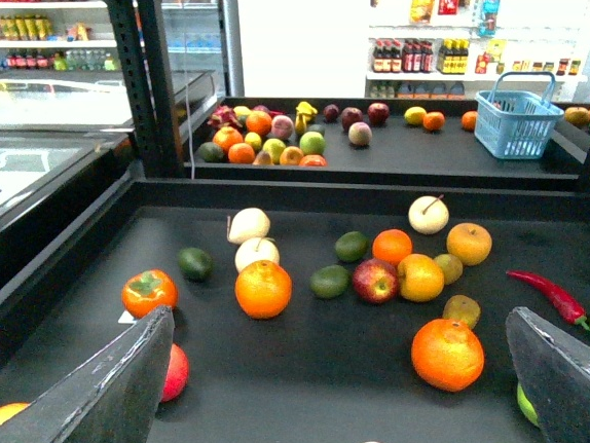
- sensor-to-pixel (458,115) distance (cm): 166.2
- sensor-to-pixel (426,104) distance (cm): 169.2
- sensor-to-pixel (105,429) distance (cm): 7.2
